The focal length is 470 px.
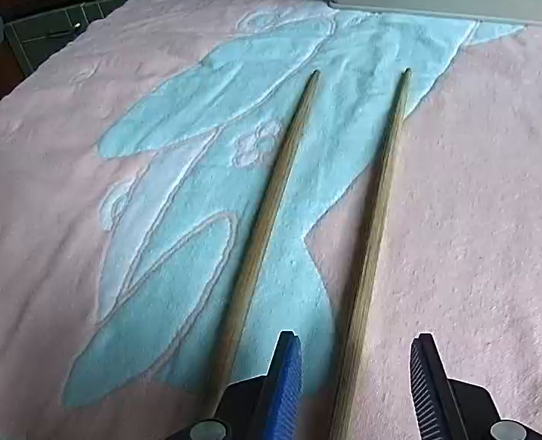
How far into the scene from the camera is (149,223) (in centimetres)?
22.8

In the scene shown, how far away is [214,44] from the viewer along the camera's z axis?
351mm

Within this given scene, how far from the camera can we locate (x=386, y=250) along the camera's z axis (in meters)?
0.181

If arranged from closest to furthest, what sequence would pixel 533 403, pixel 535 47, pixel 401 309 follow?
pixel 533 403 → pixel 401 309 → pixel 535 47

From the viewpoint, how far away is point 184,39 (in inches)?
14.78

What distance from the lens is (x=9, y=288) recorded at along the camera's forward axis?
221 mm

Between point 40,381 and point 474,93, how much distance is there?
265 mm

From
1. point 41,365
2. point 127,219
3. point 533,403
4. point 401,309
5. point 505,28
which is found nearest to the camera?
point 533,403

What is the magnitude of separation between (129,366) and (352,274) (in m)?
0.096

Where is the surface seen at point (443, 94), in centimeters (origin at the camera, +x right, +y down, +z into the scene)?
(9.6, -7.2, 24.4)

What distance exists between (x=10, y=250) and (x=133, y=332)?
0.114 meters

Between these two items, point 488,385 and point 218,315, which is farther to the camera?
point 218,315

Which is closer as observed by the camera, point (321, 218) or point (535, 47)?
point (321, 218)

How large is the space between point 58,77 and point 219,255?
313 mm

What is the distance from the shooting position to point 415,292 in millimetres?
164

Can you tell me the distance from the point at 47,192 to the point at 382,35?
0.248 m

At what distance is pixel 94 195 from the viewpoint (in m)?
0.254

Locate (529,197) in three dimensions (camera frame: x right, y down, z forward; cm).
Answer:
(11.2, -1.0, 18.0)

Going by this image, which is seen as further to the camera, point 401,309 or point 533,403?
point 401,309

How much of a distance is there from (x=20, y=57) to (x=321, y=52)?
1.163m

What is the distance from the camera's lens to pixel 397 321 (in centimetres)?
15.9

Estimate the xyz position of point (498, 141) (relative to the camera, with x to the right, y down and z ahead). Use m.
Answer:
(0.111, -0.040, 0.208)

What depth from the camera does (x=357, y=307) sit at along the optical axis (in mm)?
167
